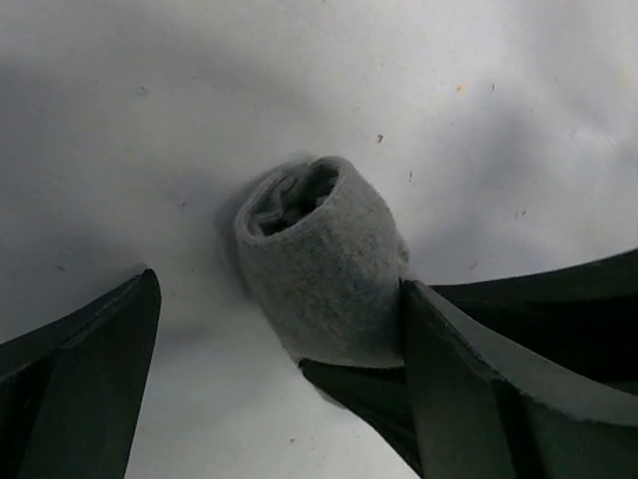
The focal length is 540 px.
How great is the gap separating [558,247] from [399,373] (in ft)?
0.653

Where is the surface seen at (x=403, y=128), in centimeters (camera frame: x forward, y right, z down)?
(19.5, 3.0, -4.0)

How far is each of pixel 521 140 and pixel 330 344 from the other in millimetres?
154

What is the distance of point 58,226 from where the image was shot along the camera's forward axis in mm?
128

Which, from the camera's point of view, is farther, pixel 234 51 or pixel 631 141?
pixel 631 141

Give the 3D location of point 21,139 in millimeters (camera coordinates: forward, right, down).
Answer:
(116, -66, -22)

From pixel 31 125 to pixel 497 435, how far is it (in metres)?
0.110

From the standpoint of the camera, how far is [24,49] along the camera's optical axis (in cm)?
10.9

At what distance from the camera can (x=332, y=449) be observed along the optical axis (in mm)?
245

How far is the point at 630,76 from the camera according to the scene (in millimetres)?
299

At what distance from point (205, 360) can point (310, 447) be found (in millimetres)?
83

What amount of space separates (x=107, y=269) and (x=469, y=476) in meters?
0.100

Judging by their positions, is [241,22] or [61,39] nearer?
[61,39]

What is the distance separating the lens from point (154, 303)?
144 mm

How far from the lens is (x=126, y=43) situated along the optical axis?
0.122 meters

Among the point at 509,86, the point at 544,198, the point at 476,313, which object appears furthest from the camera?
the point at 544,198

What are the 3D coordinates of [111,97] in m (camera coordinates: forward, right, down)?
(0.125, -0.049, -0.034)

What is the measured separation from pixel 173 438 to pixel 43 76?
0.398 ft

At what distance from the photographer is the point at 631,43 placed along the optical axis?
285mm

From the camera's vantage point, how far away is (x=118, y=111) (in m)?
0.127

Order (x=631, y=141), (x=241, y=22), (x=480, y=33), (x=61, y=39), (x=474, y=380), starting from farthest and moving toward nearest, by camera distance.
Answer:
1. (x=631, y=141)
2. (x=480, y=33)
3. (x=241, y=22)
4. (x=61, y=39)
5. (x=474, y=380)

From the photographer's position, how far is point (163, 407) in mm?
172

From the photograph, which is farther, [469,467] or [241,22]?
[241,22]
